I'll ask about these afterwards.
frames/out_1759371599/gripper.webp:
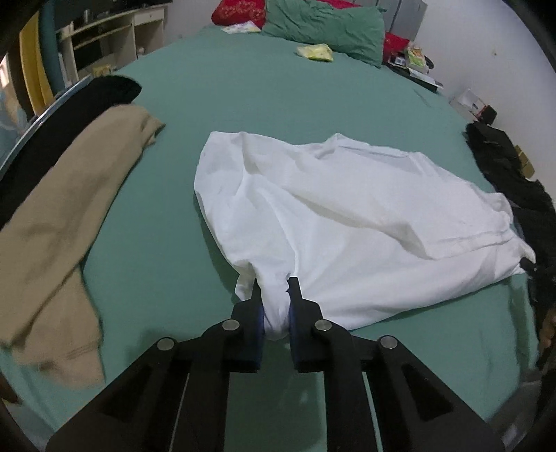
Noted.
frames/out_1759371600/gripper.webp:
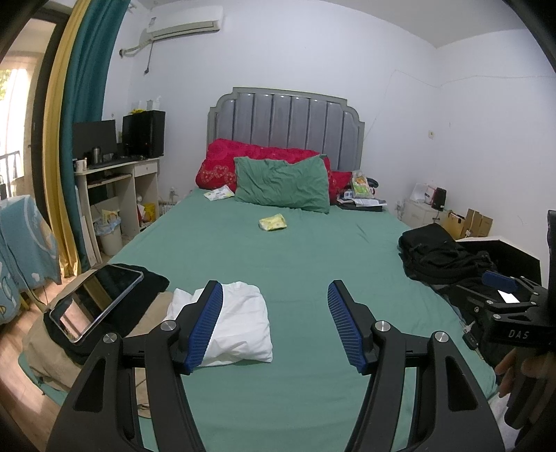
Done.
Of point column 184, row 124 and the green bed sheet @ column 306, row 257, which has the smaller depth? green bed sheet @ column 306, row 257
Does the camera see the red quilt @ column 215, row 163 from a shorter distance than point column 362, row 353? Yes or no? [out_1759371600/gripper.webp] no
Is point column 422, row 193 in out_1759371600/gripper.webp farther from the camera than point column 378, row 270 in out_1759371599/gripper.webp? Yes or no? yes
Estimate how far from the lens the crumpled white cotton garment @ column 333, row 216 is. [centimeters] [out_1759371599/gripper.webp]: 18.3
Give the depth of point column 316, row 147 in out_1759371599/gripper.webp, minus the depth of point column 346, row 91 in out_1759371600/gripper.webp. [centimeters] -149.4
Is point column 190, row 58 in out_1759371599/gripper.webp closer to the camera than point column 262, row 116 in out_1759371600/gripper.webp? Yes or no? yes
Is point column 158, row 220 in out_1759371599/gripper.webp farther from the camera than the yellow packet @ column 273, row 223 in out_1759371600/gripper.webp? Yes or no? no
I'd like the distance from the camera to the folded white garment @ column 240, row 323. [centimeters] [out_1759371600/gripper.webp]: 39.8
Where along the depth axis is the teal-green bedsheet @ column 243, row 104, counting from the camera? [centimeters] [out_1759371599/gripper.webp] 30.4
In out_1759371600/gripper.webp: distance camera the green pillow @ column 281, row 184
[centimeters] 133.8
